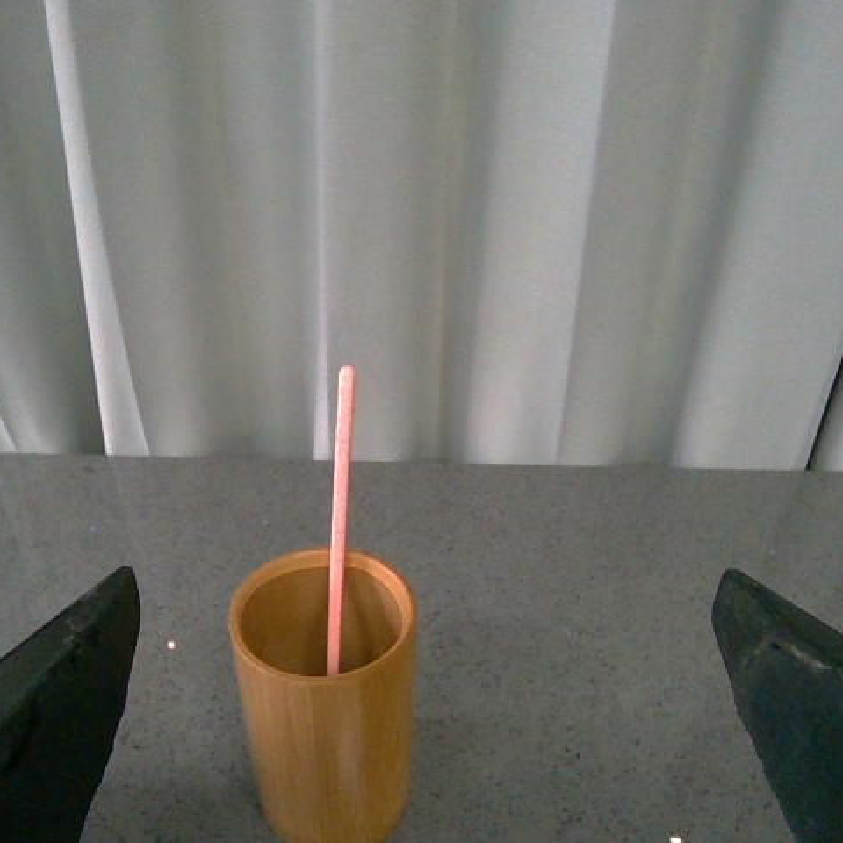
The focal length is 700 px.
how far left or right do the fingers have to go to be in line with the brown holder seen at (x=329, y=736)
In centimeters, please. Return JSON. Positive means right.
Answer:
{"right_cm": -1.9}
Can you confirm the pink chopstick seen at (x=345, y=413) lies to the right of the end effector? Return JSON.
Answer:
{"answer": false}
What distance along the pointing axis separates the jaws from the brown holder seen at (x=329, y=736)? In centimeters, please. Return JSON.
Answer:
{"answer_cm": 11.4}
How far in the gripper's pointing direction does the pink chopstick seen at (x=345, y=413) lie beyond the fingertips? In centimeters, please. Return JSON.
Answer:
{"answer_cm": 21.3}
